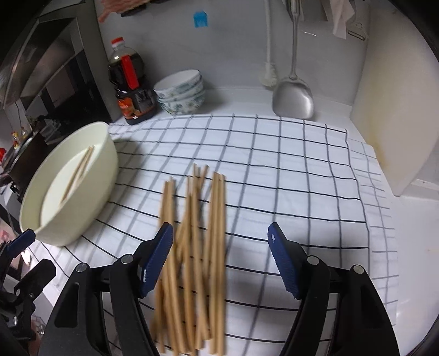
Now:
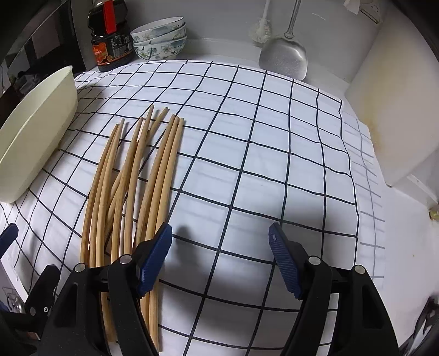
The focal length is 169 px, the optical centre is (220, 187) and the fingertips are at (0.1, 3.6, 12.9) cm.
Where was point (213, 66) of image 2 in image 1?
[236, 119]
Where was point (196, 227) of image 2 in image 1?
[248, 259]
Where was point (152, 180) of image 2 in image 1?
[210, 227]
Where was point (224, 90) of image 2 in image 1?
[250, 142]
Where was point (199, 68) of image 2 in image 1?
[224, 123]
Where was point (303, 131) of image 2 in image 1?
[317, 169]
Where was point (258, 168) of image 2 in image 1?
[287, 209]
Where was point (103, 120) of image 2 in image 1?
[150, 177]
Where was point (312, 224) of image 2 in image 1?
[331, 245]
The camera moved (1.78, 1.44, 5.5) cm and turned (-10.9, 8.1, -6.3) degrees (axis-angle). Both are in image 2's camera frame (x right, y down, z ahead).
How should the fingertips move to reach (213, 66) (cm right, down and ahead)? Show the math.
Same point in image 1: (236, 119)
Lens distortion: too large to triangulate
Estimated depth: about 23.1 cm
Right of the camera: about -1.2 cm
Down from the camera: about -20.4 cm
Offset = (right, down, depth) - fingertips = (-1.2, -20.4, 23.1) - (0.1, 3.6, 12.9) = (-1.3, -24.0, 10.2) cm
Would closing now pinch that exact spot? no
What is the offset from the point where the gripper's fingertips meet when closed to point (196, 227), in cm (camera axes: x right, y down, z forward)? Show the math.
Same point in image 1: (248, 259)
Lens distortion: too large to triangulate
Estimated depth: about 13.3 cm
Right of the camera: about -1.9 cm
Down from the camera: about 3.3 cm
Offset = (right, down, depth) - fingertips = (-1.9, 3.3, 13.3) - (0.1, 3.6, 12.9) = (-2.0, -0.3, 0.4) cm
Would closing now pinch that exact spot? maybe
